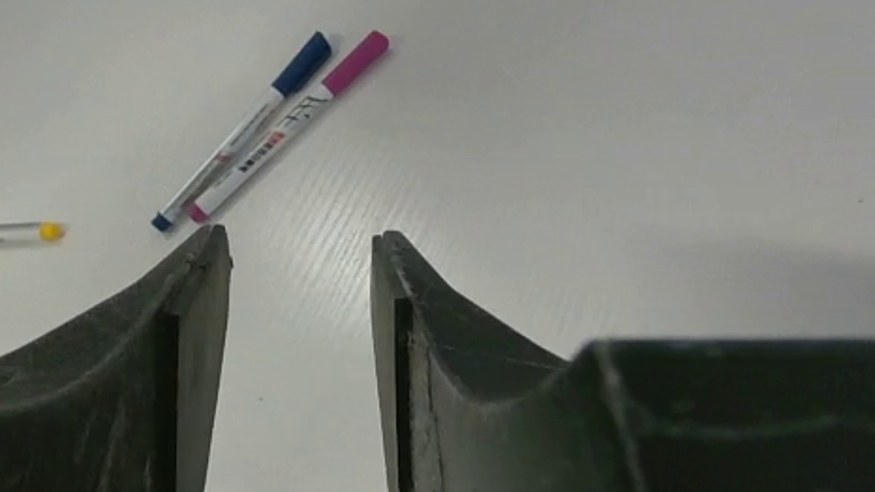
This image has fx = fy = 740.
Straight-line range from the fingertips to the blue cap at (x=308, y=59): 27.0 cm.
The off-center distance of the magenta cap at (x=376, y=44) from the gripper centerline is 2.7 cm right.
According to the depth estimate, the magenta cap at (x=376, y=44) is 39.6 cm from the camera.
